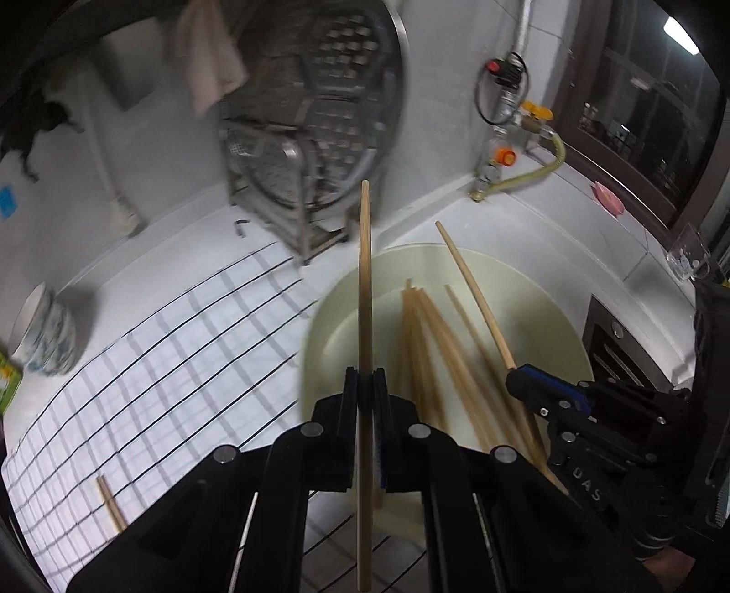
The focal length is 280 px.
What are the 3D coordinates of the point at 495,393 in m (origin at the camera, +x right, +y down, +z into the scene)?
(0.131, 0.088, 0.249)

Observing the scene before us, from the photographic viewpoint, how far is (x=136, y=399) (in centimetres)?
22.1

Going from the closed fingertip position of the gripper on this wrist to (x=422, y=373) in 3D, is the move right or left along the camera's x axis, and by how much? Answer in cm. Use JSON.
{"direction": "right", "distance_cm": 5.6}

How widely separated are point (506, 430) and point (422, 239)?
298 mm

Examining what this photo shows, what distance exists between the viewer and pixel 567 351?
0.245m

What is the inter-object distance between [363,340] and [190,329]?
24.4 cm

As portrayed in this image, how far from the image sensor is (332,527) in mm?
186

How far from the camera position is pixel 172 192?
1.101 feet

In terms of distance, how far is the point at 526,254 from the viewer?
0.431 metres

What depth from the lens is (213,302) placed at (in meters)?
0.283

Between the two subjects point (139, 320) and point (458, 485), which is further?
point (139, 320)

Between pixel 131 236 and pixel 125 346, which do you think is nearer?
pixel 125 346

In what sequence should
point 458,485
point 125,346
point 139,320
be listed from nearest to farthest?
point 458,485 < point 125,346 < point 139,320

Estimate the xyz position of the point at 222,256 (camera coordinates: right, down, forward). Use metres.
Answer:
(-0.202, -0.071, 0.358)

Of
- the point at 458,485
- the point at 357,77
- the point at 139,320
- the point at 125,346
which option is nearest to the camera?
the point at 458,485

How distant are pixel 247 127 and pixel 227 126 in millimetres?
56

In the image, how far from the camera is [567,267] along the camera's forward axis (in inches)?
16.86

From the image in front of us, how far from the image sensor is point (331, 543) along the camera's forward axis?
176 mm

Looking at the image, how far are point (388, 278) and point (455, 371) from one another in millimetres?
119

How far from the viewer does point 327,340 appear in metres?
0.262

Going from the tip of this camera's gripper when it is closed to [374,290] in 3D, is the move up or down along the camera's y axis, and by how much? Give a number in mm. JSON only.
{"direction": "up", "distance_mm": 51}

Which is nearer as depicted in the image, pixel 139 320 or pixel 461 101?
pixel 139 320

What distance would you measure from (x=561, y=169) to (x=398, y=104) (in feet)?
1.471

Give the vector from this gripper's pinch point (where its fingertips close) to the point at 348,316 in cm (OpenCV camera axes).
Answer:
(-1.5, -2.4, 15.5)

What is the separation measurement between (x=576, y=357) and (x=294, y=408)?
0.296 metres

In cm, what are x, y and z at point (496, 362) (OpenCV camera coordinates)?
(14.1, 6.1, 27.2)

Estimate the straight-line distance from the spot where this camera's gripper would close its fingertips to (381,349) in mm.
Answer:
142
